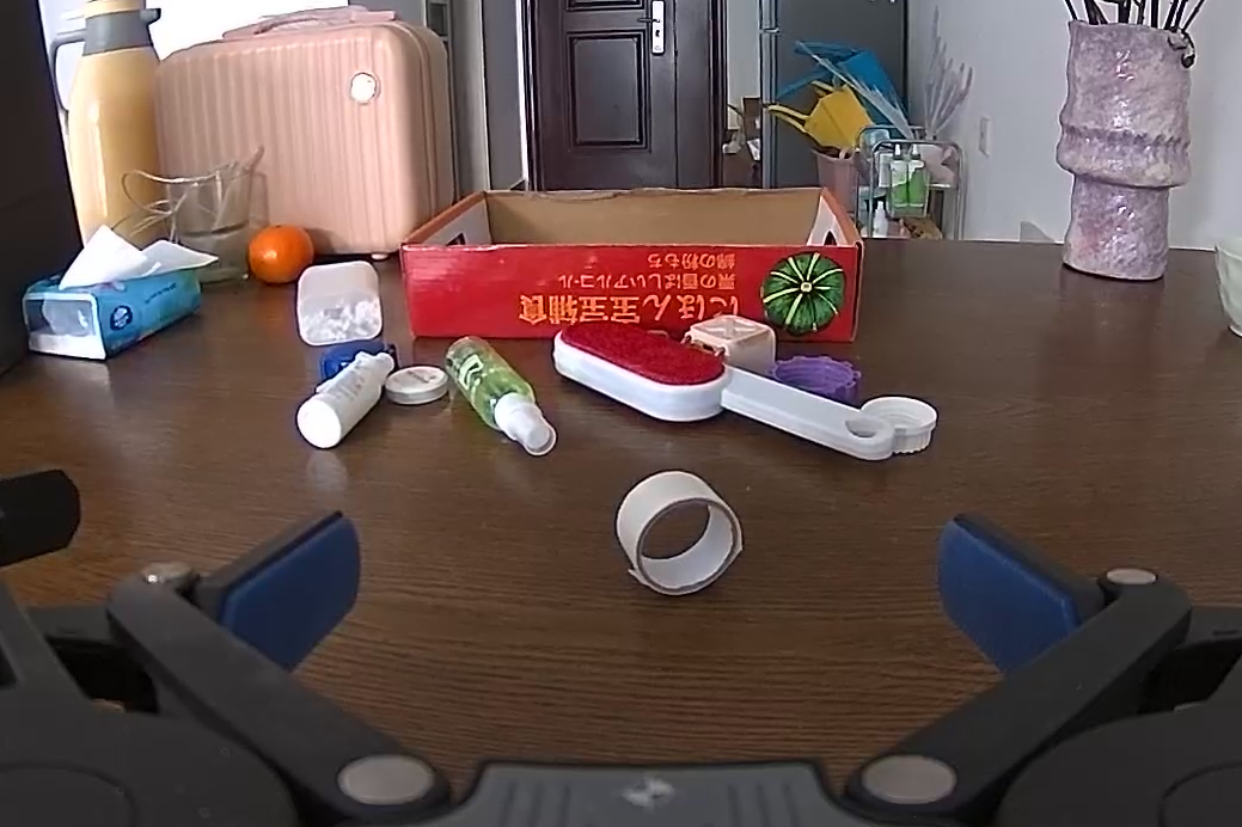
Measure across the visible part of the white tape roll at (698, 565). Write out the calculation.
Actual size ~ 5.0 cm
Edges: (630, 490), (717, 577)
Size in the image = sqrt((717 - 630)**2 + (577 - 490)**2) = 123 px
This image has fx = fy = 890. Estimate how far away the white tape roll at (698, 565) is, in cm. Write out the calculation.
Depth = focal length * actual size / size in the image = 890 * 5.0 / 123 = 36.2 cm
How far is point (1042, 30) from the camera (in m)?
1.58
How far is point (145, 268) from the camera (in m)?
0.63
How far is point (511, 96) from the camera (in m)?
4.82
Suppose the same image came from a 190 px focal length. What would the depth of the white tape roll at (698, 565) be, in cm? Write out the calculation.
Depth = focal length * actual size / size in the image = 190 * 5.0 / 123 = 7.7 cm
